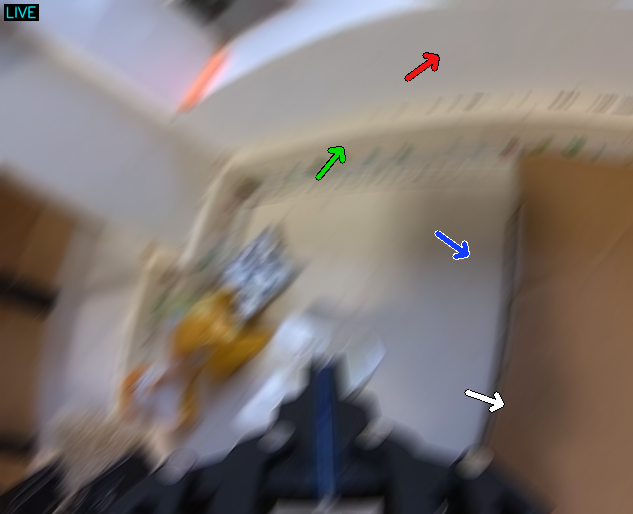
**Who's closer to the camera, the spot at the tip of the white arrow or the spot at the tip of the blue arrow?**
spot at the tip of the white arrow

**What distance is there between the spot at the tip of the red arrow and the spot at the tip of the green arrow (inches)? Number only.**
4.3

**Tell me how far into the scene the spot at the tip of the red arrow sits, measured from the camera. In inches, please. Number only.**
6.7

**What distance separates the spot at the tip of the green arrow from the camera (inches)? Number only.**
10.0

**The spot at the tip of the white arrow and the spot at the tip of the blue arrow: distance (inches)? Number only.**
3.8

